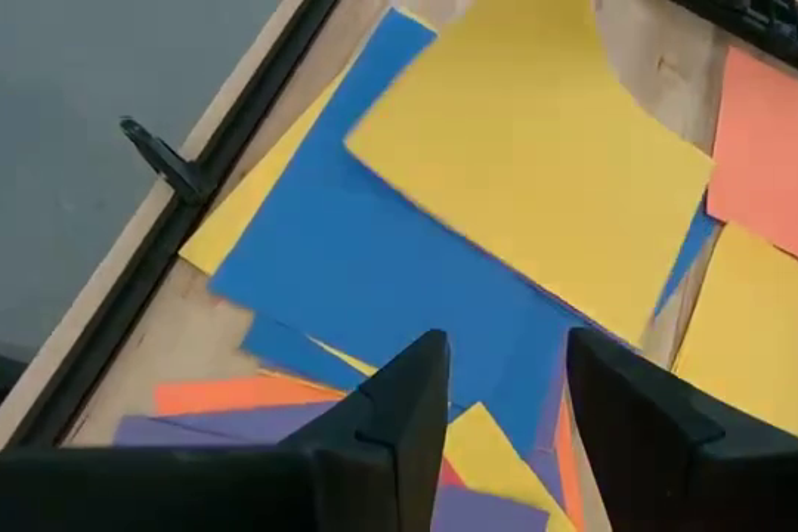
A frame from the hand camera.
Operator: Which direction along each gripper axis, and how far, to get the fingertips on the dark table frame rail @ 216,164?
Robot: Left by 8.1 inches, up by 0.3 inches, forward by 10.7 inches.
